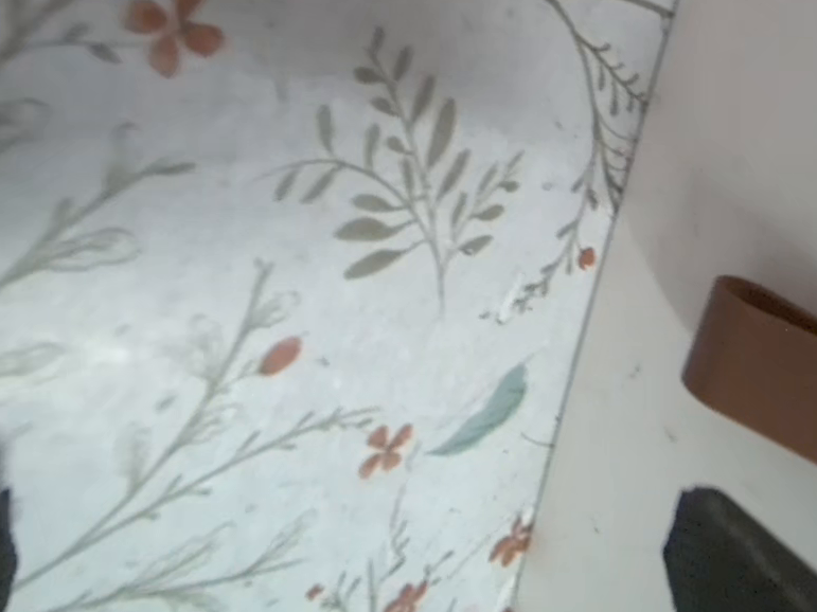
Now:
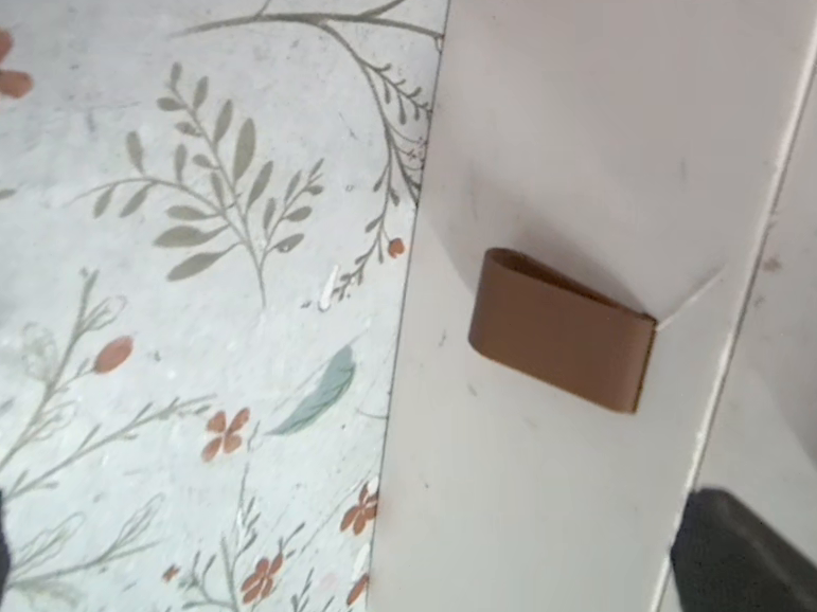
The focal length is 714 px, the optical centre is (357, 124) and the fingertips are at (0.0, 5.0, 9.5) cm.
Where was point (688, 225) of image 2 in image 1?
out of view
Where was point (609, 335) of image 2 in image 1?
out of view
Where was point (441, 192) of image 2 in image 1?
[649, 199]
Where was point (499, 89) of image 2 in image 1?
[747, 83]
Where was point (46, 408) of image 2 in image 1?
[206, 409]
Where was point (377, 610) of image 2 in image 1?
out of view
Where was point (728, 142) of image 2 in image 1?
out of view
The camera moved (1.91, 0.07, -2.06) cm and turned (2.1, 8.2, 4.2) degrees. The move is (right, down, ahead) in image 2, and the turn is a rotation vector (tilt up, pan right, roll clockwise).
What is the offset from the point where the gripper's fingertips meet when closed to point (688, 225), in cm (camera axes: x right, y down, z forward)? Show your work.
Same point in image 1: out of view, so can't triangulate
Depth by eye ≈ 12.5 cm
Right of the camera = (x - centre x) · depth / focal length = (688 - 357) · 12.5 / 714 = 5.8 cm
Down from the camera = (y - centre y) · depth / focal length = (225 - 124) · 12.5 / 714 = 1.8 cm
From the fingertips = (right, down, depth) - fingertips = (5.8, 1.8, 12.5) - (0.0, 5.0, 9.5) = (5.8, -3.2, 3.0) cm
Is that point where the fingertips would close? no
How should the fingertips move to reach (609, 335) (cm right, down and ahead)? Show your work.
Same point in image 1: out of view, so can't triangulate
Depth by eye ≈ 13.4 cm
Right of the camera ≈ 4.8 cm
Down from the camera ≈ 3.7 cm
From the fingertips = (right, down, depth) - fingertips = (4.8, 3.7, 13.4) - (0.0, 5.0, 9.5) = (4.8, -1.3, 3.9) cm
Is that point where the fingertips would close? no
